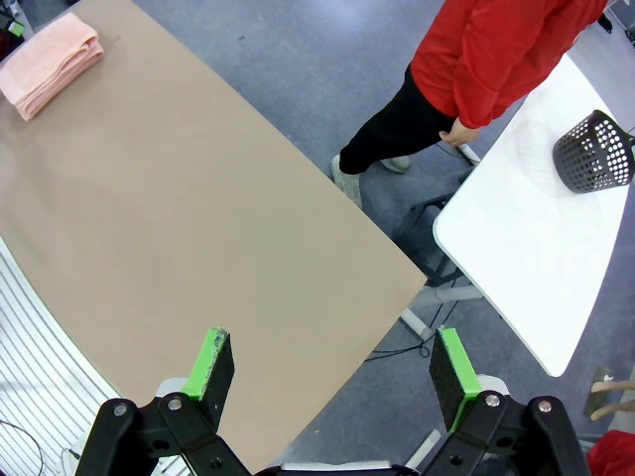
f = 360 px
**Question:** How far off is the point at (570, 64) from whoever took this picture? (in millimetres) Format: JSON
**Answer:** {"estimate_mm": 1125}

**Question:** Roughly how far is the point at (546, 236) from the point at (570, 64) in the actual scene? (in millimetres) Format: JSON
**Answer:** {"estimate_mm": 899}

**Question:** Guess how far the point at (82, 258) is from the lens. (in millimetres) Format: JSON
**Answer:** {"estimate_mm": 597}

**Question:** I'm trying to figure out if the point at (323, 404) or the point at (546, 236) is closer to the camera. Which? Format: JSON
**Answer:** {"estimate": "point at (323, 404)"}

